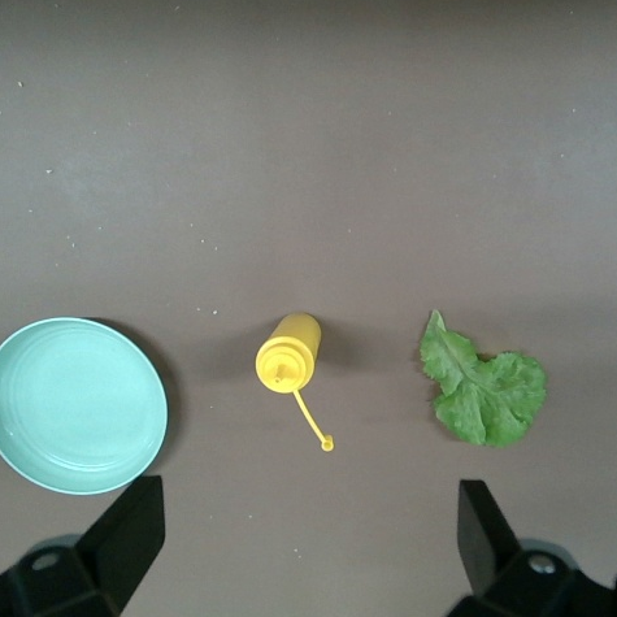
**Seen from the camera, which direction should I sweep my arm to get from the lettuce leaf over to the yellow squeeze bottle at [286, 357]: left or right?**
left

**Which side of the frame, left or right, is free of the lettuce leaf?**
left

